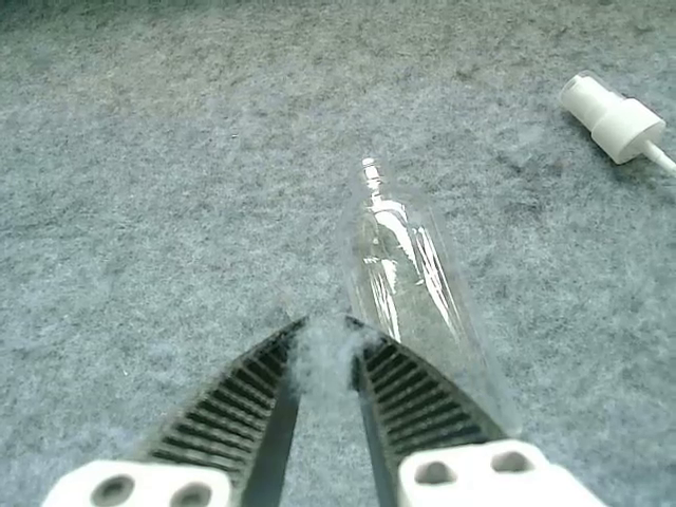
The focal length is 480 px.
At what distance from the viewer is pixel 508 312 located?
0.612 feet

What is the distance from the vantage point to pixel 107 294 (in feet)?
0.68

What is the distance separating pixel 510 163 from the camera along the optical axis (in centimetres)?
21.6

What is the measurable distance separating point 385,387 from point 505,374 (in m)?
0.09

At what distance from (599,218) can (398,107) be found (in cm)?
10.5

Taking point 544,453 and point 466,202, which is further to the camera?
point 466,202

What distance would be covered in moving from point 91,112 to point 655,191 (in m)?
0.28

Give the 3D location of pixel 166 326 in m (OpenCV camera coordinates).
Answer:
(-0.071, 0.031, 0.198)

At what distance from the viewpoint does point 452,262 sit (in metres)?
0.20

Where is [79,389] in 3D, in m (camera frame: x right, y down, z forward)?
(-0.103, 0.054, 0.191)

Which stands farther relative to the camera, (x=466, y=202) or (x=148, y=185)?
(x=148, y=185)

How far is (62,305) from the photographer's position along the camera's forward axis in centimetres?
20.8

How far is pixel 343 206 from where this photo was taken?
0.705ft

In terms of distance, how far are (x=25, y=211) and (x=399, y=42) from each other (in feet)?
0.68

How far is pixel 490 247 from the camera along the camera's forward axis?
7.84 inches

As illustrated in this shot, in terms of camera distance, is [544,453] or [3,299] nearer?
[544,453]

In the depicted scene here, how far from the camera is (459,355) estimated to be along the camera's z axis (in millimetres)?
181
